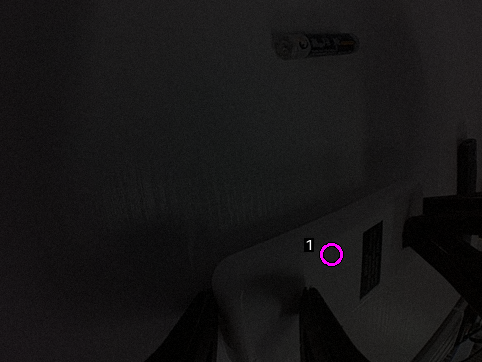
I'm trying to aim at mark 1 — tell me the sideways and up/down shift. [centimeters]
right by 2.9 cm and up by 1.1 cm
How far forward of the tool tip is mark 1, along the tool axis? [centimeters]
1.5 cm
